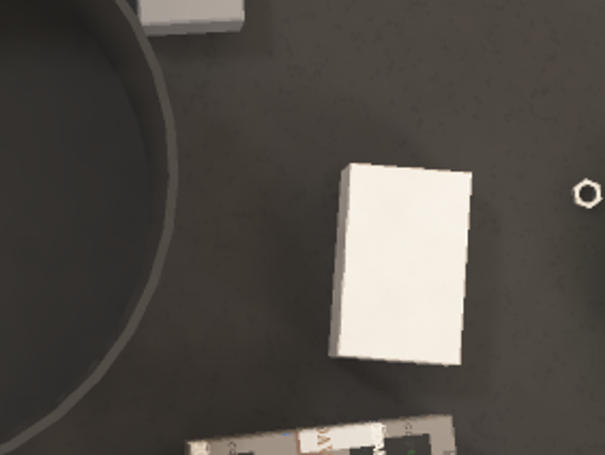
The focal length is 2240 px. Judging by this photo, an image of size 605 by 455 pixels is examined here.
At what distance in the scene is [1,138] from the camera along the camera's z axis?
2.677ft

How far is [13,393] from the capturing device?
0.810 meters

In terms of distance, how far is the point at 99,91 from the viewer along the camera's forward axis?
82.1 centimetres

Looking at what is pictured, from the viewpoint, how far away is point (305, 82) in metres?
0.832

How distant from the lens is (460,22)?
33.05 inches

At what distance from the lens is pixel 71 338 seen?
81.3 centimetres
